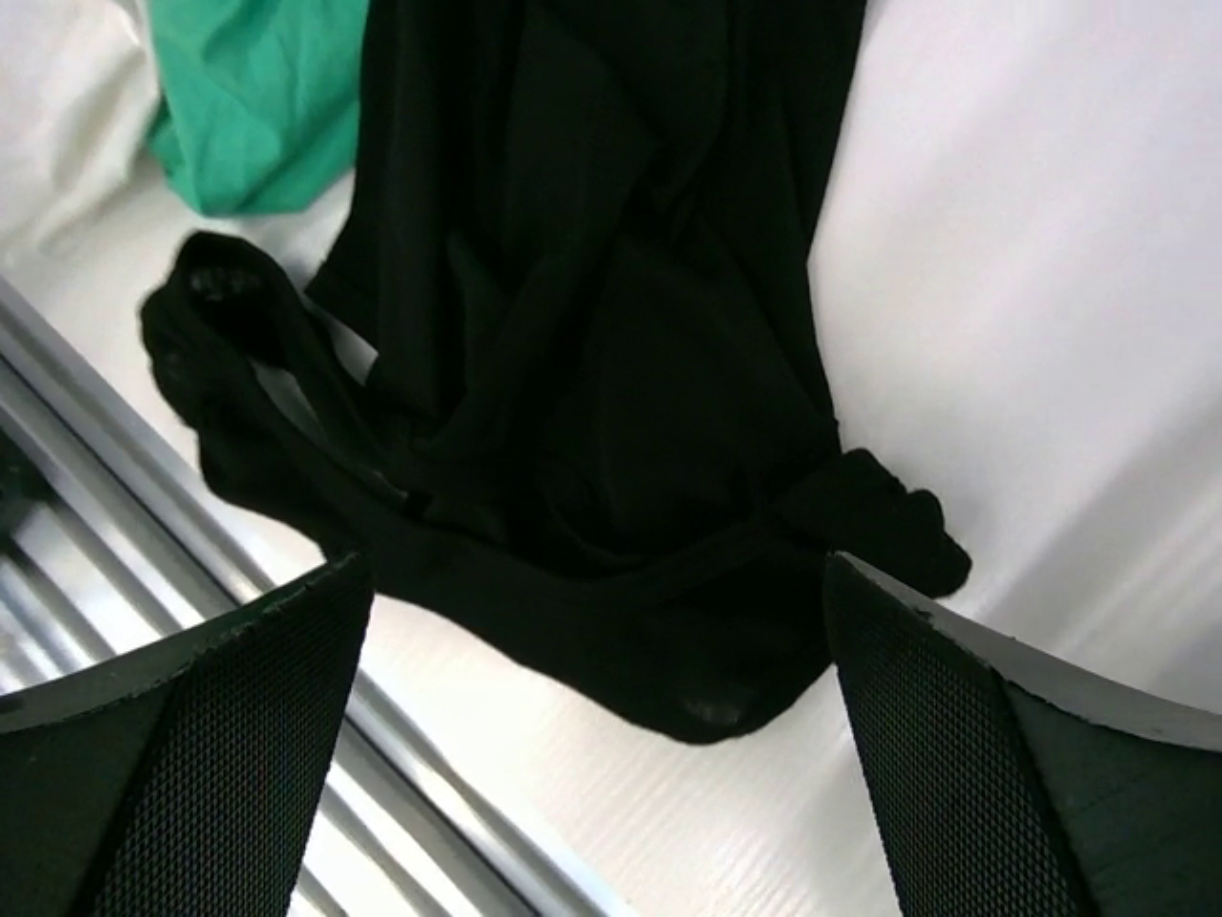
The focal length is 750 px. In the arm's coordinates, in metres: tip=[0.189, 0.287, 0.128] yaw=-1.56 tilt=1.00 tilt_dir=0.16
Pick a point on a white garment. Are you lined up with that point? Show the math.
White garment: pixel (79, 71)
Spot straight below the gripper: (661, 558)
Error right in the image: about -0.214 m
Error up in the image: about 0.177 m
Image right, in the arm's axes = (cos(yaw), sin(yaw)) = (cos(-1.56), sin(-1.56)) = (0.011, -1.000)
Image up, in the arm's axes = (-sin(yaw), cos(yaw)) = (1.000, 0.011)
Move = error right * image right + error up * image up = -0.214 * (0.011, -1.000) + 0.177 * (1.000, 0.011) = (0.175, 0.216) m
New position = tip + move = (0.189, 0.287) + (0.175, 0.216) = (0.364, 0.503) m
Length of the move = sqrt(0.175^2 + 0.216^2) = 0.278 m
Lined up (within 0.02 m)? 0.278 >= 0.02, so no
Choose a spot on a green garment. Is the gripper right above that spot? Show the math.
Green garment: pixel (252, 134)
Spot straight below the gripper: (661, 558)
Error right in the image: about -0.149 m
Error up in the image: about 0.153 m
Image right, in the arm's axes = (cos(yaw), sin(yaw)) = (cos(-1.56), sin(-1.56)) = (0.011, -1.000)
Image up, in the arm's axes = (-sin(yaw), cos(yaw)) = (1.000, 0.011)
Move = error right * image right + error up * image up = -0.149 * (0.011, -1.000) + 0.153 * (1.000, 0.011) = (0.151, 0.151) m
New position = tip + move = (0.189, 0.287) + (0.151, 0.151) = (0.340, 0.438) m
Length of the move = sqrt(0.151^2 + 0.151^2) = 0.214 m
Lined up (within 0.02 m)? 0.214 >= 0.02, so no
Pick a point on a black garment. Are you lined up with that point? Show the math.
Black garment: pixel (583, 459)
Spot straight below the gripper: (661, 558)
Error right in the image: about -0.029 m
Error up in the image: about 0.033 m
Image right, in the arm's axes = (cos(yaw), sin(yaw)) = (cos(-1.56), sin(-1.56)) = (0.011, -1.000)
Image up, in the arm's axes = (-sin(yaw), cos(yaw)) = (1.000, 0.011)
Move = error right * image right + error up * image up = -0.029 * (0.011, -1.000) + 0.033 * (1.000, 0.011) = (0.033, 0.029) m
New position = tip + move = (0.189, 0.287) + (0.033, 0.029) = (0.222, 0.316) m
Length of the move = sqrt(0.033^2 + 0.029^2) = 0.044 m
Lined up (within 0.02 m)? 0.044 >= 0.02, so no
